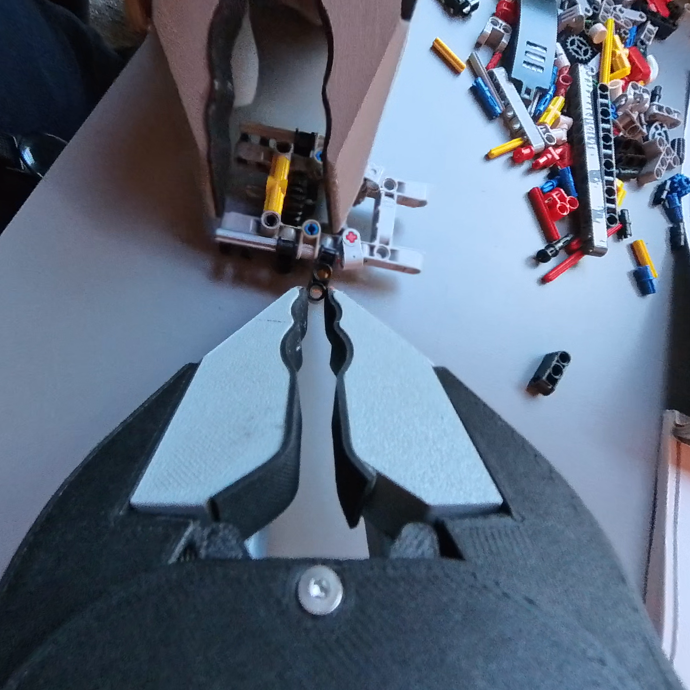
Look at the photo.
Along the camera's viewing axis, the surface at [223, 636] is 1.8 in out.
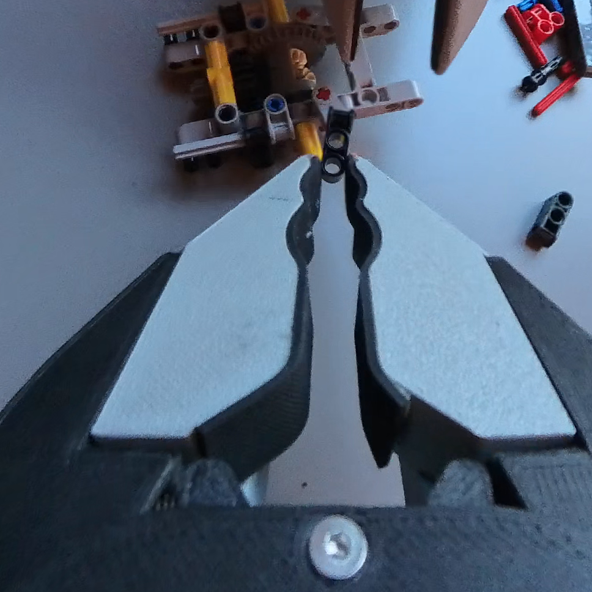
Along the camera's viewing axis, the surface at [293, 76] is 6.2 in out.
